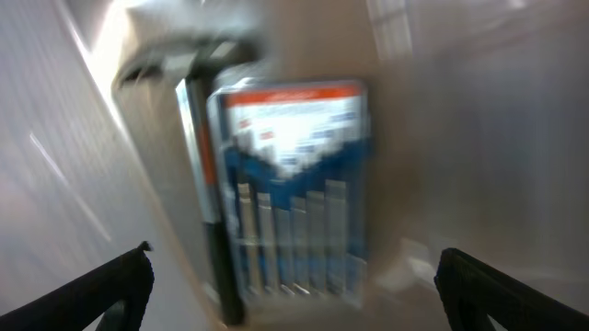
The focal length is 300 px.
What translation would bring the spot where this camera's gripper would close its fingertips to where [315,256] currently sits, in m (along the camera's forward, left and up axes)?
(0.086, -0.014, -0.021)

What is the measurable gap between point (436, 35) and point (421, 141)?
54mm

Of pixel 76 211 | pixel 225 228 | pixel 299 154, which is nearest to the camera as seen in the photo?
pixel 299 154

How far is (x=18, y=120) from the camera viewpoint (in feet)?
0.588

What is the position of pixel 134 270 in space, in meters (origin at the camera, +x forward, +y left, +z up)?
(0.088, 0.047, -0.032)

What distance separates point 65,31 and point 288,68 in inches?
4.82

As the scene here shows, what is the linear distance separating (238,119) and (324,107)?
0.043m

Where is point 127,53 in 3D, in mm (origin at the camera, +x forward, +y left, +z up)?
(160, 89, 60)

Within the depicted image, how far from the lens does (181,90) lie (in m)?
0.161

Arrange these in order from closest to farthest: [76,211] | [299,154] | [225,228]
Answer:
[299,154] → [225,228] → [76,211]

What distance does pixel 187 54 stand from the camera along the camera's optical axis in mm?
157

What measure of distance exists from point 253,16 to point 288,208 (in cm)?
10.2

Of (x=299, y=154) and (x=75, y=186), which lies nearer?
(x=299, y=154)

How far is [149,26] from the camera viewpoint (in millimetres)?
154

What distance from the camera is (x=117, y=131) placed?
17.7cm

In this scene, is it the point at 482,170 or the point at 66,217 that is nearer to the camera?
the point at 482,170

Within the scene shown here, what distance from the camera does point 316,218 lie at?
0.559ft

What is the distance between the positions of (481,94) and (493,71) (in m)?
0.012

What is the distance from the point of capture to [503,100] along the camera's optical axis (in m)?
0.155

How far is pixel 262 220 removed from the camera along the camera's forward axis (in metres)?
0.171

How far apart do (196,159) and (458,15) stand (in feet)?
0.511

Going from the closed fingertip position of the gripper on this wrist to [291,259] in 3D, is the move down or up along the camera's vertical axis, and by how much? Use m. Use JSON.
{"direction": "down", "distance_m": 0.023}

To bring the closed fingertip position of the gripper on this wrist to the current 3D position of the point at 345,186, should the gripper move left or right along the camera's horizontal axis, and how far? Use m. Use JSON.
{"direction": "right", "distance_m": 0.030}

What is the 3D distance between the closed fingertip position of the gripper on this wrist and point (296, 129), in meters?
0.077

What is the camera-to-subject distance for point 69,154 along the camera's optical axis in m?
0.184

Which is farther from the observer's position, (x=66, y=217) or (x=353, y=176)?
(x=66, y=217)

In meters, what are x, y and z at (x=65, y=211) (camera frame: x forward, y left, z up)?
(0.199, 0.152, -0.031)
